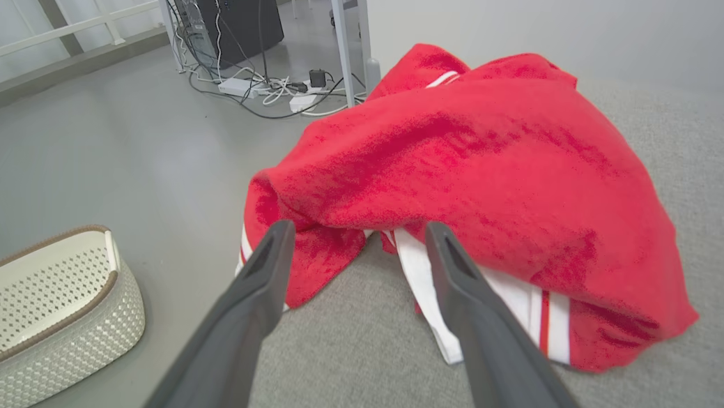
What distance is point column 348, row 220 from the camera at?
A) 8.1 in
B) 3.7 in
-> A
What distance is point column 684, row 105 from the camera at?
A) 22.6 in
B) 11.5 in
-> B
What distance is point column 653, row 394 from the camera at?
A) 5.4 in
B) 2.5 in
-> A
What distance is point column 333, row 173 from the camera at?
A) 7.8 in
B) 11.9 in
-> A
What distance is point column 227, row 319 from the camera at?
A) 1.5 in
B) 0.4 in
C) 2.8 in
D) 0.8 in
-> C
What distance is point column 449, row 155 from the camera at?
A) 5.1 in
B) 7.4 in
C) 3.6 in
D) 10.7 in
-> B
